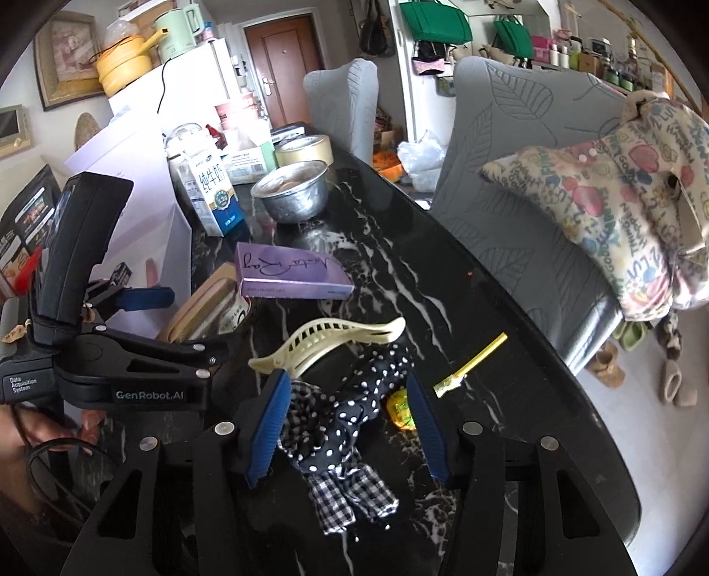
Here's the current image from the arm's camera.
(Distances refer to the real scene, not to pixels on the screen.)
Euclidean pixel (243, 322)–pixel (328, 303) = 7 cm
pixel (328, 303) z-depth = 23 cm
less depth (pixel (350, 262) vs pixel (429, 526)) = pixel (429, 526)
farther object (pixel (279, 107) | pixel (384, 300)) = pixel (279, 107)
pixel (243, 322) distance from viewpoint = 21 cm
estimated depth of pixel (281, 263) = 20 cm
